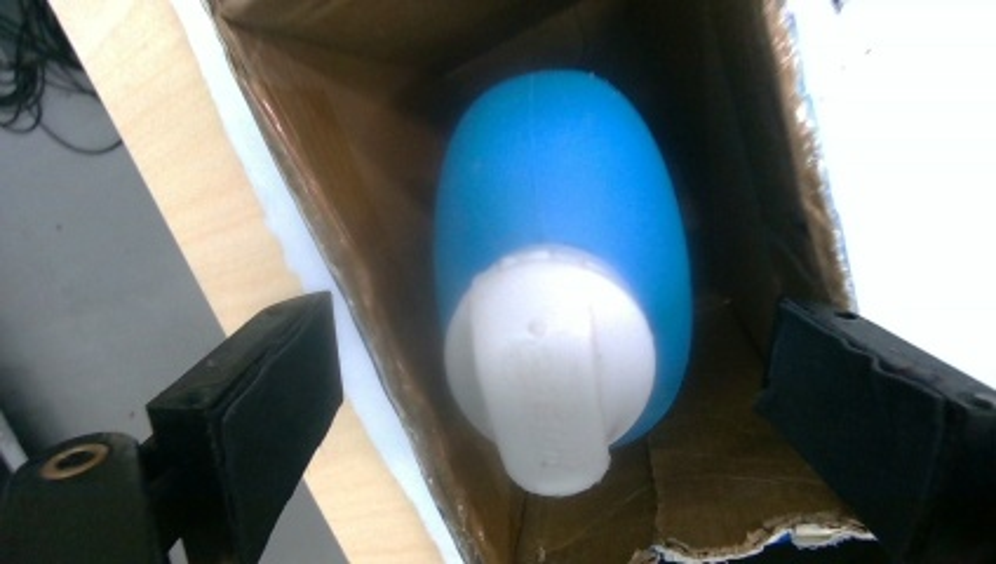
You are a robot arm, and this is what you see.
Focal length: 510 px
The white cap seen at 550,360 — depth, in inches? 2.8 inches
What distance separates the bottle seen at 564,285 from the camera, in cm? 7.4 centimetres
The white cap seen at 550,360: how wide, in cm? 3.0 centimetres
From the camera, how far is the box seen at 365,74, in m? 0.154 metres
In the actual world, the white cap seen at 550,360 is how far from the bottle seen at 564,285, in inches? 0.4 inches
